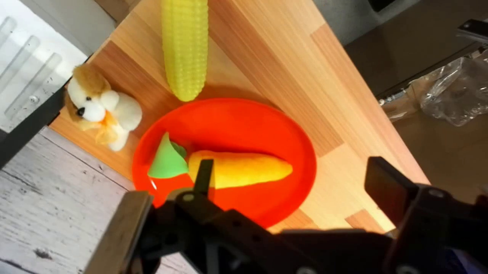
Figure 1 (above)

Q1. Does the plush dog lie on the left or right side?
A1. left

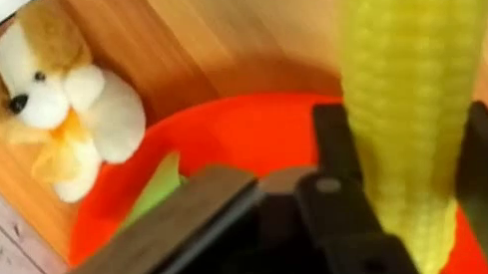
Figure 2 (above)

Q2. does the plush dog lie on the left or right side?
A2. left

